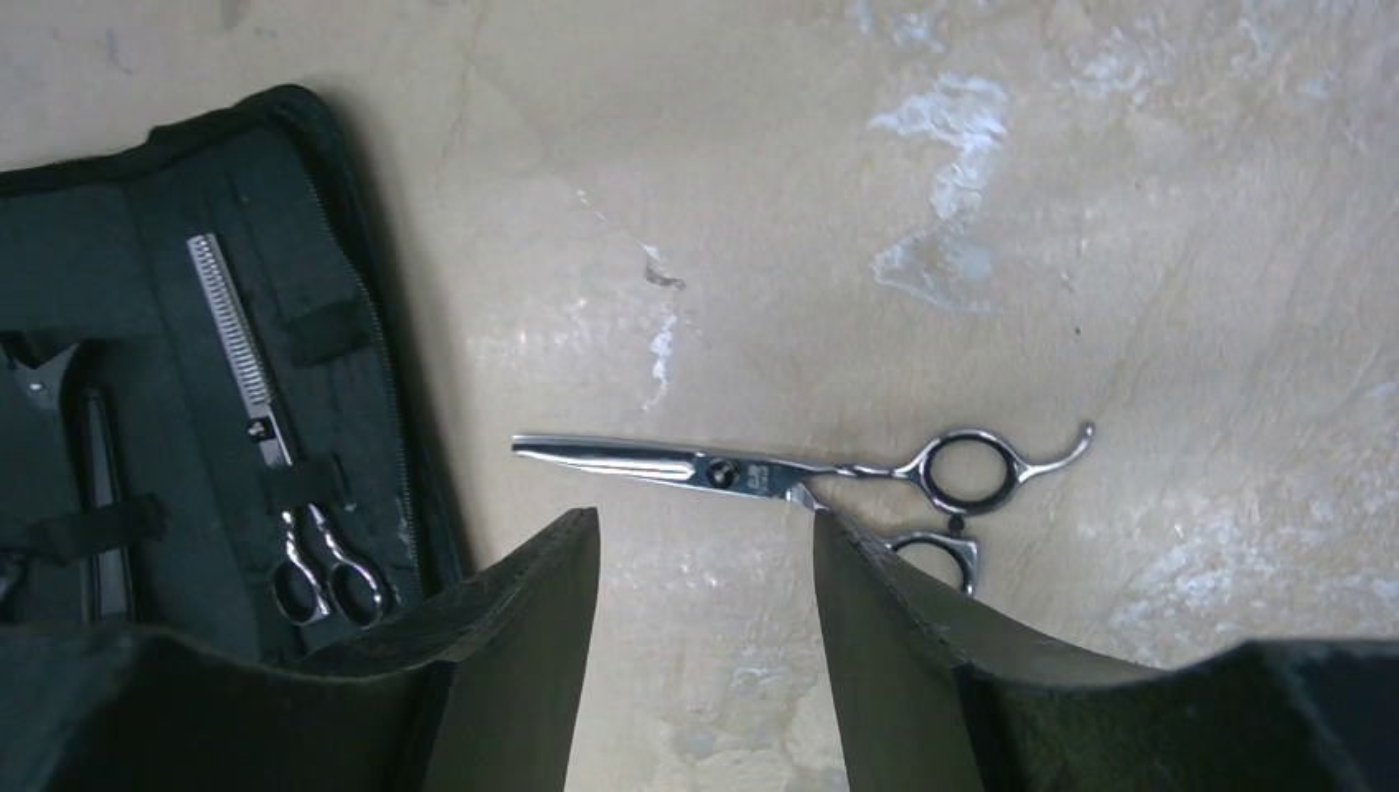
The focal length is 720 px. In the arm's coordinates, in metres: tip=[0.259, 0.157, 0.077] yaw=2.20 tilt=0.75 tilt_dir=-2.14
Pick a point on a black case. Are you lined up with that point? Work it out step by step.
Black case: pixel (240, 174)
Where the gripper would land if it went straight down: (778, 469)
Offset right in the image ≈ -0.182 m
Offset up in the image ≈ 0.092 m
Image right, in the arm's axes = (cos(yaw), sin(yaw)) = (cos(2.20), sin(2.20)) = (-0.589, 0.808)
Image up, in the arm's axes = (-sin(yaw), cos(yaw)) = (-0.808, -0.589)
Move = offset right × image right + offset up × image up = -0.182 × (-0.589, 0.808) + 0.092 × (-0.808, -0.589) = (0.033, -0.201) m
Target = tip + move = (0.259, 0.157) + (0.033, -0.201) = (0.292, -0.044) m
Distance to move = √(0.033² + (-0.201)²) = 0.204 m
Lined up (within 0.02 m)? 0.204 ≥ 0.02, so no
